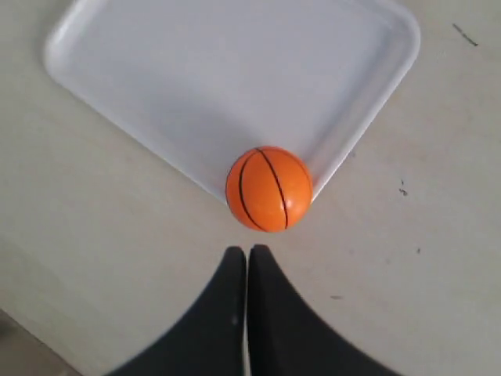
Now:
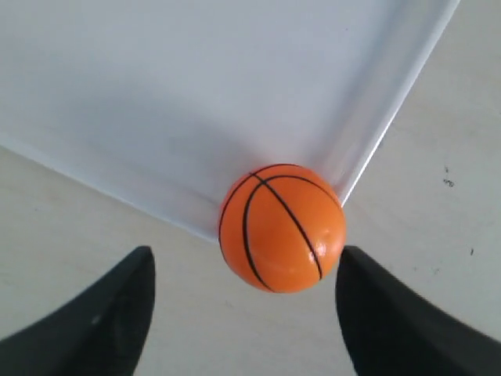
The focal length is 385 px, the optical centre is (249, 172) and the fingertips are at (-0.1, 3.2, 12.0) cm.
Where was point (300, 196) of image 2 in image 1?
[283, 164]
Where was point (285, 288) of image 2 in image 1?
[263, 225]
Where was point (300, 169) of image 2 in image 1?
[288, 151]
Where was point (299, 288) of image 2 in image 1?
[272, 229]
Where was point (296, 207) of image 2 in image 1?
[278, 169]
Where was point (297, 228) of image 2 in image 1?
[276, 182]
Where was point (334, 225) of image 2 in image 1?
[302, 192]
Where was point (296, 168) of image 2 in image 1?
[285, 150]
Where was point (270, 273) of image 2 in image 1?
[254, 210]
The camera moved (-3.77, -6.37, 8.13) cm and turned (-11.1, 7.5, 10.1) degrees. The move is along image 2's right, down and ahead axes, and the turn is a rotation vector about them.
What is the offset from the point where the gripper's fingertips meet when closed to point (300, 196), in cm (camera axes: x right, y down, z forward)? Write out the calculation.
Same point in image 1: (283, 164)
Lens distortion: small
Without the rotation = (283, 164) rotated by (11.1, -7.5, -10.1) degrees = (224, 87)
Parallax in y = 87 - 196 = -109 px
Pixels from centre = 87 - 172 = -85 px
Depth = (focal length × move down - pixels from centre × move ahead) / parallax = (385 × (-6.37) - (-85) × 8.13) / (-109) = (-2452.45 - (-691.05)) / (-109) = -1761.4 / (-109) = 16.2 cm
Right of the camera = (x - centre x) × depth / focal length = (300 - 249) × 16.2 / 385 = 2.1 cm
Down from the camera = (y - centre y) × depth / focal length = (196 - 172) × 16.2 / 385 = 1.0 cm
Offset = (right, down, depth) - fingertips = (2.1, 1.0, 16.2) - (-0.1, 3.2, 12.0) = (2.2, -2.2, 4.2) cm
If I closed now, would that point be between the fingertips? no
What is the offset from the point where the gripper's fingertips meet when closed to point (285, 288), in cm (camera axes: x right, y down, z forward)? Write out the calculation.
Same point in image 1: (263, 225)
Lens distortion: small
Without the rotation = (263, 225) rotated by (11.1, -7.5, -10.1) degrees = (215, 152)
Parallax in y = 152 - 288 = -136 px
Pixels from centre = 152 - 172 = -20 px
Depth = (focal length × move down - pixels from centre × move ahead) / parallax = (385 × (-6.37) - (-20) × 8.13) / (-136) = (-2452.45 - (-162.6)) / (-136) = -2289.85 / (-136) = 16.8 cm
Right of the camera = (x - centre x) × depth / focal length = (285 - 249) × 16.8 / 385 = 1.6 cm
Down from the camera = (y - centre y) × depth / focal length = (288 - 172) × 16.8 / 385 = 5.1 cm
Offset = (right, down, depth) - fingertips = (1.6, 5.1, 16.8) - (-0.1, 3.2, 12.0) = (1.7, 1.9, 4.8) cm
If I closed now, would that point be between the fingertips? no
